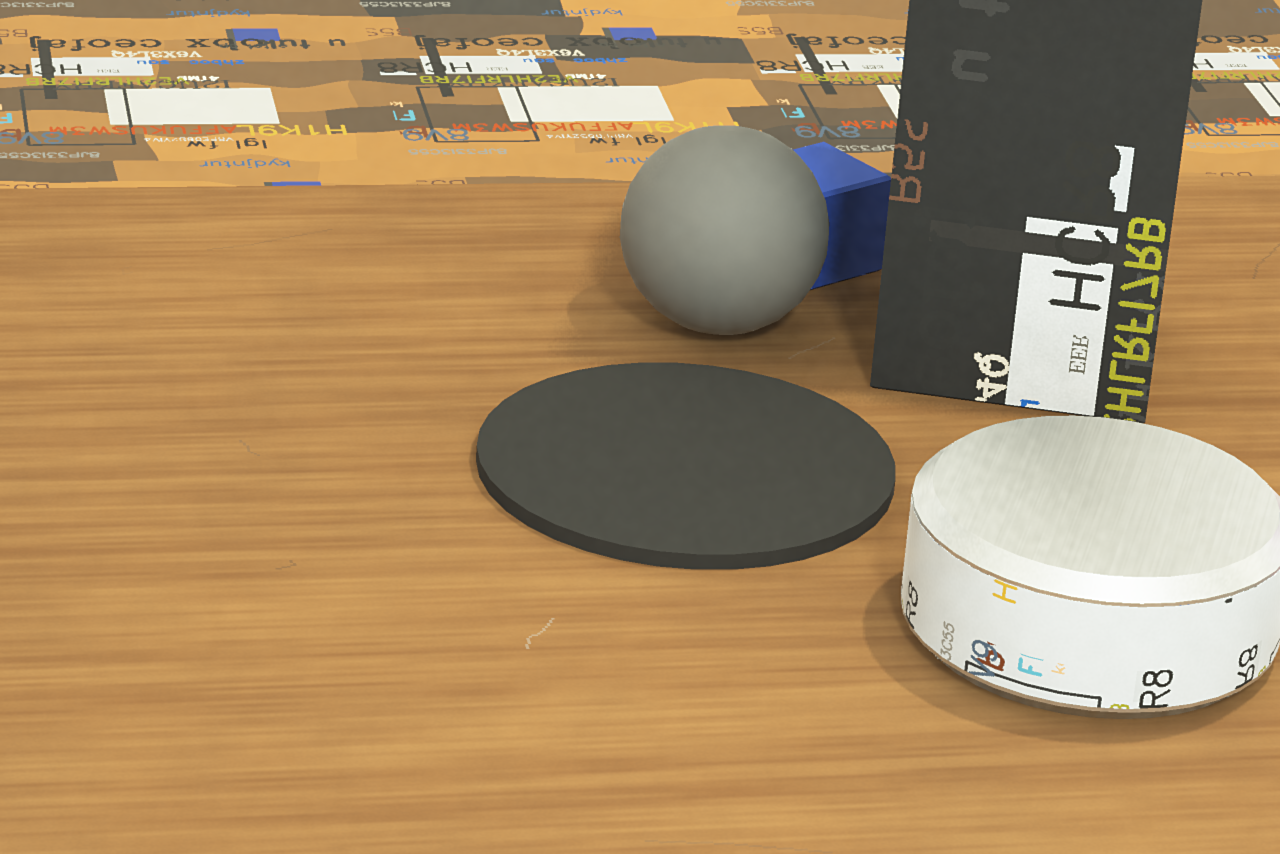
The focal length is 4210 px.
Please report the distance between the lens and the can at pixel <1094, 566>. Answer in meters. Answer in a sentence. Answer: That's 0.901m.
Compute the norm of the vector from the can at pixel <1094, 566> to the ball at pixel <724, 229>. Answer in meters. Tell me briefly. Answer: Around 0.178m, point to point.
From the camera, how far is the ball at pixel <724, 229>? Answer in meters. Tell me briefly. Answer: 1.042m from the camera.
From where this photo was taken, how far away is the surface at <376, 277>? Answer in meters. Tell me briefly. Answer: Around 1.092m.
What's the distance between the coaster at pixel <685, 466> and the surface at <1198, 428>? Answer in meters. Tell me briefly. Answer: Close to 0.136m.
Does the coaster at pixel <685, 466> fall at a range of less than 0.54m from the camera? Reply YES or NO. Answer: NO
